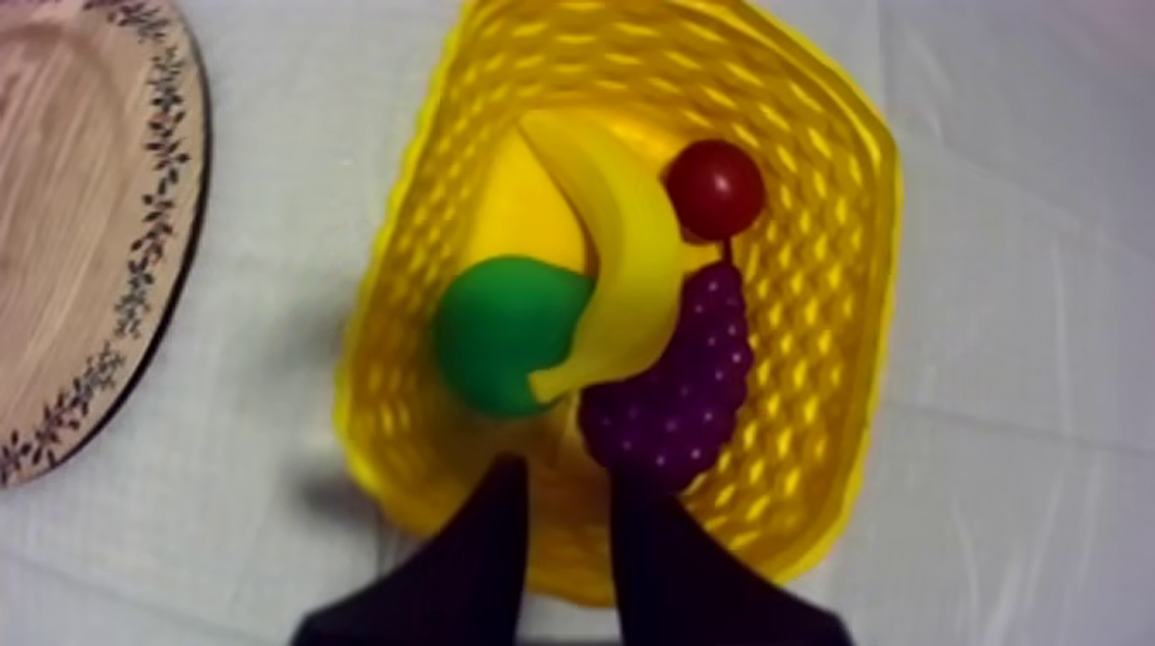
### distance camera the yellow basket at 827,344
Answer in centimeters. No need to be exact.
26 centimeters.

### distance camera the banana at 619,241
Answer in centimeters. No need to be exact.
25 centimeters.

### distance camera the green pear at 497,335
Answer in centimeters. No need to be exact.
24 centimeters.

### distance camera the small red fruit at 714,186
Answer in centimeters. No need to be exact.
28 centimeters.

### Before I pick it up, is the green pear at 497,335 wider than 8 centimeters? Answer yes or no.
No.

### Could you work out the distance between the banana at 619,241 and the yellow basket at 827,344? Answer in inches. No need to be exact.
4 inches.

